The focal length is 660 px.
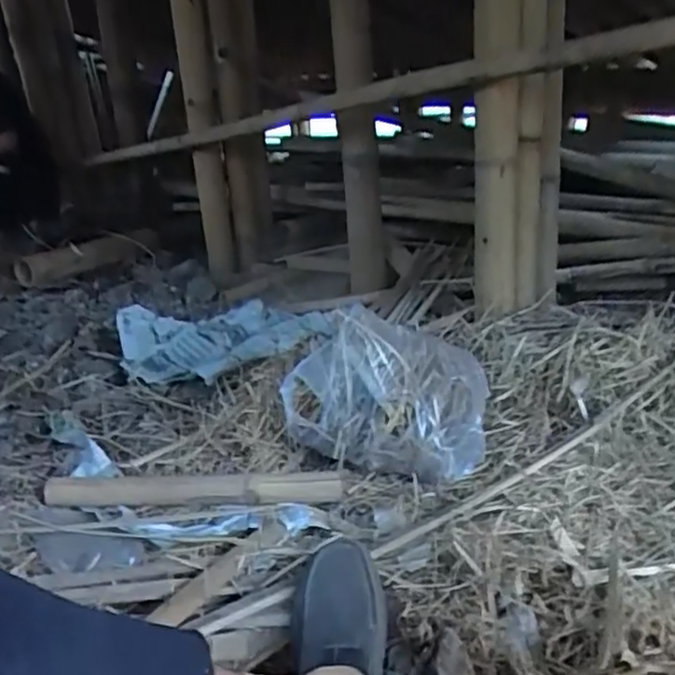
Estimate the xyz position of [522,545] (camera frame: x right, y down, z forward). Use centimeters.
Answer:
(22.4, 25.2, 80.5)

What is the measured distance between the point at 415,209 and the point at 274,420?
1.077 meters

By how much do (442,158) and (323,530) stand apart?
5.713 ft

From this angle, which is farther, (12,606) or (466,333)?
(466,333)

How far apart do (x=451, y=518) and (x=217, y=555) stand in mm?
305

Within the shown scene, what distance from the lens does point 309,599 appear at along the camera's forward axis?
0.715m

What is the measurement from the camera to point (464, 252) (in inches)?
75.06

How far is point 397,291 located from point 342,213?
49.5 centimetres

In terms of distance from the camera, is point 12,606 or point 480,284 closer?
point 12,606

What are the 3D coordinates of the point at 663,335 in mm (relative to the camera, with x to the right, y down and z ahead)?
(571, -4, 1165)

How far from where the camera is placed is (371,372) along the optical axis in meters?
0.970

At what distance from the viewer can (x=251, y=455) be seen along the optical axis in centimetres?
105.7

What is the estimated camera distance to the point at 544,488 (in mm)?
911

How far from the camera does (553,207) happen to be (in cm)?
147.1

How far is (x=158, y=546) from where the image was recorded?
90.3 centimetres

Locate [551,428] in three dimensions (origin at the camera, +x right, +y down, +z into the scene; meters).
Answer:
(0.337, 0.143, 1.047)

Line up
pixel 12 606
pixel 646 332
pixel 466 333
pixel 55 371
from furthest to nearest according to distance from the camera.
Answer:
pixel 55 371 → pixel 466 333 → pixel 646 332 → pixel 12 606

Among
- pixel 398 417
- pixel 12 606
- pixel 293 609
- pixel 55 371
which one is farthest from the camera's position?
pixel 55 371

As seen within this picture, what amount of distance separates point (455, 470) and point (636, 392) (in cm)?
34.8

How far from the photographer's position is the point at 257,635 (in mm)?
727

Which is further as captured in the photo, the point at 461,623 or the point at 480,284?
the point at 480,284

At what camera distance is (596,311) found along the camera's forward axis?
3.950ft

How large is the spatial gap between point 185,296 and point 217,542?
1.094 metres
